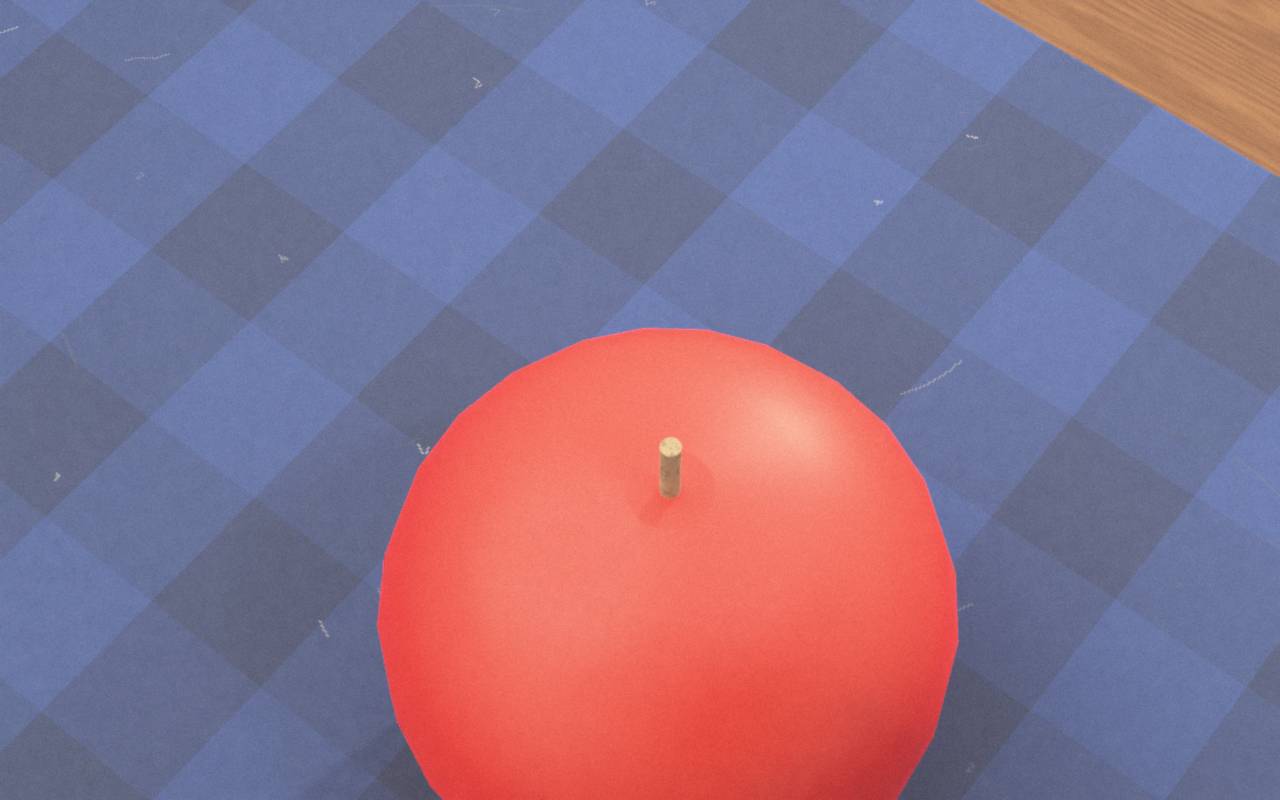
Prompt: How much more depth does the spot at pixel (1250, 363) have than the spot at pixel (501, 490)?
Response: 8.4 centimetres

Prompt: How much more depth does the spot at pixel (382, 519) have than the spot at pixel (812, 787)?
Response: 7.4 centimetres

Prompt: How much more depth does the spot at pixel (1232, 586) have than the spot at pixel (818, 539)?
Response: 6.9 centimetres

Prompt: Checking: how far is the spot at pixel (818, 539) from the spot at pixel (812, 787)?
Response: 2.9 centimetres

Prompt: the depth at the spot at pixel (862, 529)?
Response: 27.5 centimetres

Prompt: Determine the distance from the spot at pixel (501, 490) to the spot at pixel (862, 529).
Response: 4.3 centimetres

Prompt: What is the distance between the spot at pixel (1232, 586) and the spot at pixel (1250, 363), measured point to point?
Response: 3.9 centimetres

